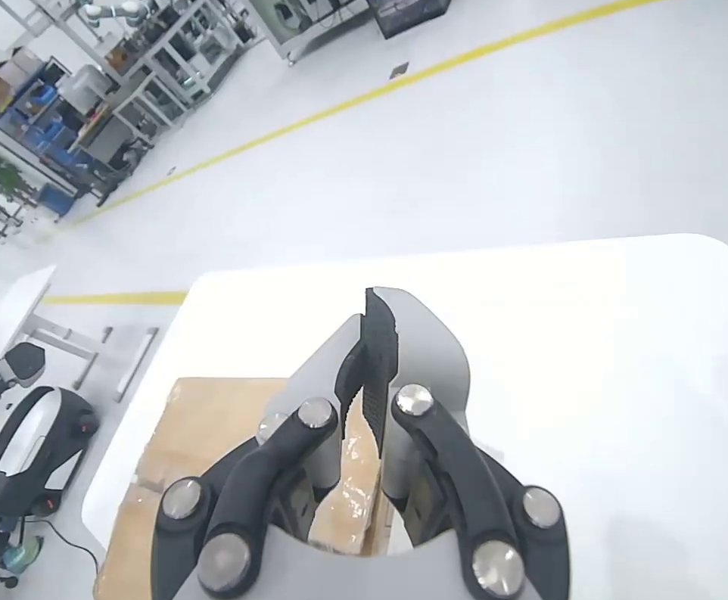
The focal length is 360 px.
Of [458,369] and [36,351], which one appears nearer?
[458,369]

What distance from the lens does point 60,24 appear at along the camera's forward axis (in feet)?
13.421

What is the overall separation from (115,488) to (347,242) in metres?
1.245

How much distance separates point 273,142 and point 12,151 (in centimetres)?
402.7

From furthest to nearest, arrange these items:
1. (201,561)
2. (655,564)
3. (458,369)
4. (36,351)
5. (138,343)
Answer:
1. (138,343)
2. (36,351)
3. (655,564)
4. (458,369)
5. (201,561)

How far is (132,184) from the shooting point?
3960mm

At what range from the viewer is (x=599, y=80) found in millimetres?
1376

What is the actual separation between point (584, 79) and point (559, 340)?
5.169ft

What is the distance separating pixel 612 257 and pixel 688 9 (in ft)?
5.940

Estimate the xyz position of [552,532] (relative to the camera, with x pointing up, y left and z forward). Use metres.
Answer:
(-0.043, -0.035, 0.062)

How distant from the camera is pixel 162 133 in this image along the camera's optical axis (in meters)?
4.482

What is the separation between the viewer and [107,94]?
4070 mm

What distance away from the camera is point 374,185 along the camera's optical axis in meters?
1.776

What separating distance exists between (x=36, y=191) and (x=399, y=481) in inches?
254.82

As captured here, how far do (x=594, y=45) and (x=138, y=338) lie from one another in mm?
2761

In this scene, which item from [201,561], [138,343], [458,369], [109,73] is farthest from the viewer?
[109,73]

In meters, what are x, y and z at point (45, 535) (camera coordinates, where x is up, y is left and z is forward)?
(-1.198, 1.637, 1.694)

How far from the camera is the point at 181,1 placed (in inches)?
158.22

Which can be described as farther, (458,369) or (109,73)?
(109,73)

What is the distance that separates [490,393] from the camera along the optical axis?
1.265 feet

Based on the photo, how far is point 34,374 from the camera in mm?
422

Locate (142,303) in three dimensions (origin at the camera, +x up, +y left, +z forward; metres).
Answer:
(-0.018, 1.458, 2.358)
